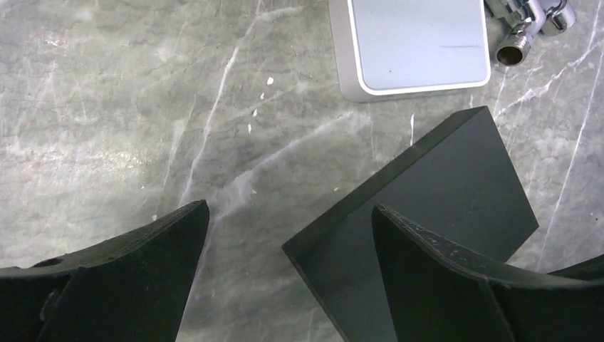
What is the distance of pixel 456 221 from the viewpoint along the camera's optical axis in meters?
0.191

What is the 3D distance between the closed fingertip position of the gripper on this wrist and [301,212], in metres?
0.033

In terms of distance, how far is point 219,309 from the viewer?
0.165 meters

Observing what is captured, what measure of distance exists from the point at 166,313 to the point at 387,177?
133 millimetres

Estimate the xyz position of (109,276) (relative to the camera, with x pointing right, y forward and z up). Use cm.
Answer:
(-4.7, 7.4, -2.5)

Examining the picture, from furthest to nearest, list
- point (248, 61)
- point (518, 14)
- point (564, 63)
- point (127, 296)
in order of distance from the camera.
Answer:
point (564, 63)
point (518, 14)
point (248, 61)
point (127, 296)

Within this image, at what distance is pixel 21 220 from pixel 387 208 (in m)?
0.162

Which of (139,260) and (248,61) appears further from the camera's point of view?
(248,61)

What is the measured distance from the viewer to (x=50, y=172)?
0.138m

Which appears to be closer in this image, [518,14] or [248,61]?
[248,61]

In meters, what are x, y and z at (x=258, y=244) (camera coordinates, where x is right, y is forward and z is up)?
(-0.024, 0.172, -0.040)

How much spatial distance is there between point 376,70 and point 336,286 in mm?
120

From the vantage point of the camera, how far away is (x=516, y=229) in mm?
211

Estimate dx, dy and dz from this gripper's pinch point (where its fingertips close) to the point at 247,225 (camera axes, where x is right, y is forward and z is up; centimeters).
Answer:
(-2.4, 2.1, -1.2)

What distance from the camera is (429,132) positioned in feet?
0.702

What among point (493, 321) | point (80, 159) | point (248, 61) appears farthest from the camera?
point (248, 61)

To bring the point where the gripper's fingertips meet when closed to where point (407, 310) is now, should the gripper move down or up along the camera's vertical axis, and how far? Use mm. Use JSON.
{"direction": "down", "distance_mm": 27}

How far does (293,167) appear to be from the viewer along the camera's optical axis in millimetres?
179

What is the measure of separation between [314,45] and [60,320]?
17.1 cm

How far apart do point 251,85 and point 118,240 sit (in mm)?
107

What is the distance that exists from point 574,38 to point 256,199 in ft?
1.034

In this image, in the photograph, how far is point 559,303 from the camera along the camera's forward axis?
1.77 inches

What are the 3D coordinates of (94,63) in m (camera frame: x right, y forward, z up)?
(-0.098, 0.144, 0.052)

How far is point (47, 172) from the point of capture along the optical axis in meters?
0.138

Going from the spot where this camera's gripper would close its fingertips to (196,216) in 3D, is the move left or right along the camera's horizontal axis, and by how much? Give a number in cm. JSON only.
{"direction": "left", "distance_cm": 3.9}

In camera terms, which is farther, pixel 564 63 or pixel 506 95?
pixel 564 63

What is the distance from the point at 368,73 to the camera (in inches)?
6.71
